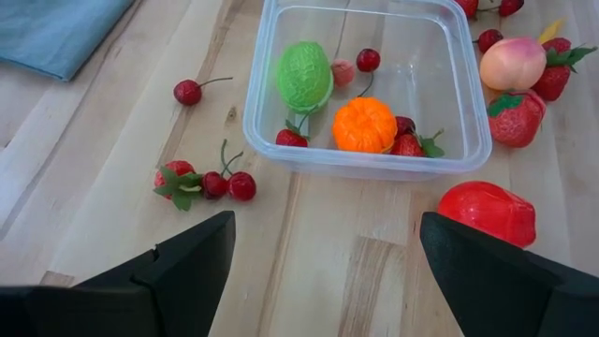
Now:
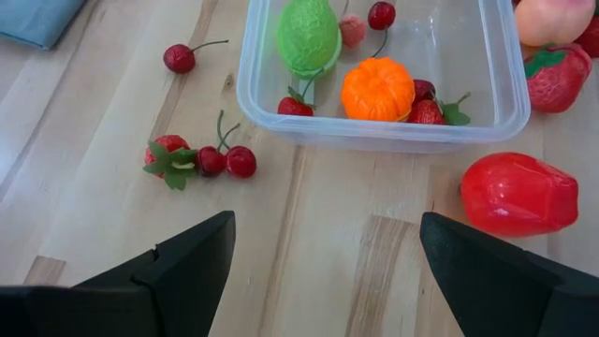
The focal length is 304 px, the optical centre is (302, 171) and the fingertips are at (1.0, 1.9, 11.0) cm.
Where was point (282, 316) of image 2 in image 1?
[276, 329]
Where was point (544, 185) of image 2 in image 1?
[506, 210]
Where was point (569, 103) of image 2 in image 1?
[529, 140]
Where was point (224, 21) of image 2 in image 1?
[228, 61]
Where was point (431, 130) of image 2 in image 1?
[411, 161]
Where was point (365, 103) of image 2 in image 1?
[353, 136]
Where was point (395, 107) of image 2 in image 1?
[380, 140]
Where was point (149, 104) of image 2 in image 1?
[158, 132]
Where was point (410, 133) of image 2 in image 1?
[392, 163]
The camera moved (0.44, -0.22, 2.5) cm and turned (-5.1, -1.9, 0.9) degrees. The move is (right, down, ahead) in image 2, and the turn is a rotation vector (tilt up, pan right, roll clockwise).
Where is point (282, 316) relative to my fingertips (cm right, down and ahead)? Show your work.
In image 1: (276, 329)
Lens distortion: small
With the camera's turn undone = (276, 329) rotated by (5.1, 1.9, -0.9) degrees = (289, 296)
Parallax in y = 296 - 316 = -20 px
Pixels from centre = 296 - 171 = 125 px
Depth = (focal length · move down - pixels from centre · move ahead) / parallax = (304 · (-0.22) - 125 · 2.5) / (-20) = (-66.88 - 312.5) / (-20) = -379.38 / (-20) = 19.0 cm
Right of the camera = (x - centre x) · depth / focal length = (282 - 302) · 19.0 / 304 = -1.2 cm
Down from the camera = (y - centre y) · depth / focal length = (316 - 171) · 19.0 / 304 = 9.1 cm
Offset = (right, down, depth) - fingertips = (-1.2, 9.1, 19.0) - (1.0, 1.9, 11.0) = (-2.2, 7.2, 8.0) cm
Between the fingers? no
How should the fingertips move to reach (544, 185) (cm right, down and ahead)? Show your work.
In image 1: (506, 210)
Lens distortion: small
With the camera's turn undone = (506, 210) rotated by (5.1, 1.9, -0.9) degrees = (520, 180)
Parallax in x = 520 - 544 = -24 px
Pixels from centre = 520 - 302 = 218 px
Depth = (focal length · move right - pixels from centre · move ahead) / parallax = (304 · 0.44 - 218 · 2.5) / (-24) = (133.76 - 545) / (-24) = -411.24 / (-24) = 17.1 cm
Right of the camera ≈ 13.8 cm
Down from the camera ≈ 0.8 cm
Offset = (right, down, depth) - fingertips = (13.8, 0.8, 17.1) - (1.0, 1.9, 11.0) = (12.8, -1.1, 6.1) cm
Between the fingers? no
